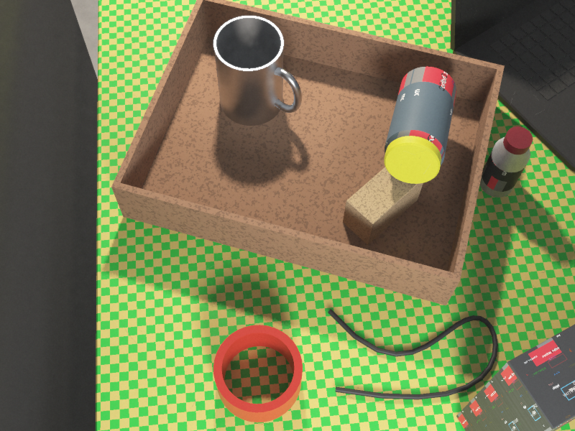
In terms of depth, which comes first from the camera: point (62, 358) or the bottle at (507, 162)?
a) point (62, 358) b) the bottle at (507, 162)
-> b
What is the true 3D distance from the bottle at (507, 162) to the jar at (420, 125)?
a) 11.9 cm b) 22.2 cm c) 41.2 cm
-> a
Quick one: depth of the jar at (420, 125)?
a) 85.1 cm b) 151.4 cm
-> a
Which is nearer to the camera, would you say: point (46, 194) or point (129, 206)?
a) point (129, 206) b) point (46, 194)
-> a
